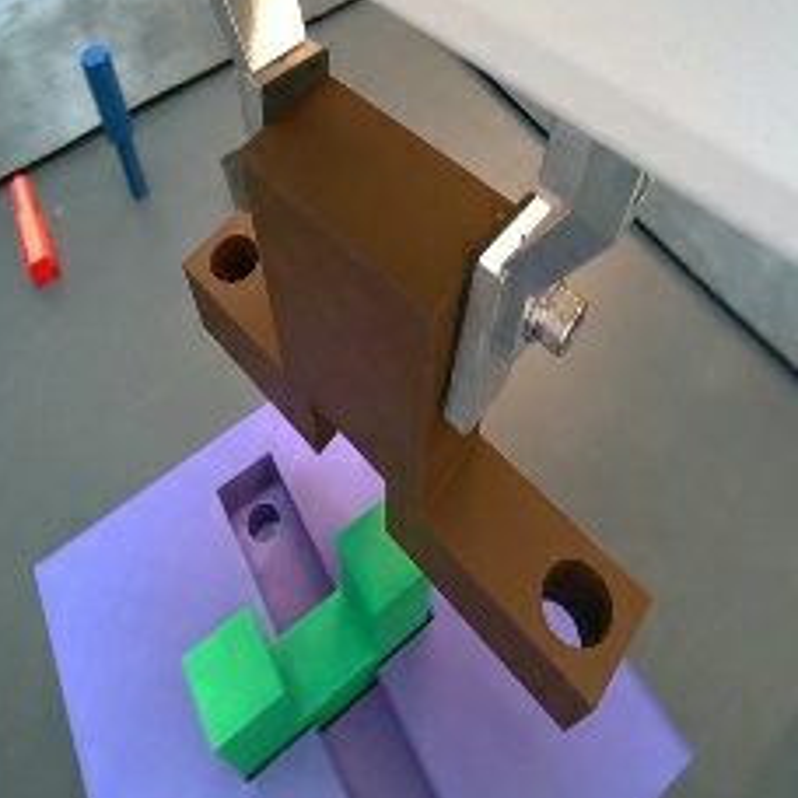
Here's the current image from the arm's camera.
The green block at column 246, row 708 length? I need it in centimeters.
around 5.6cm

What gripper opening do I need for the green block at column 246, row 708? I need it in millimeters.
I'd estimate 30mm.

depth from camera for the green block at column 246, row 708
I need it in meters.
Roughly 0.202m.

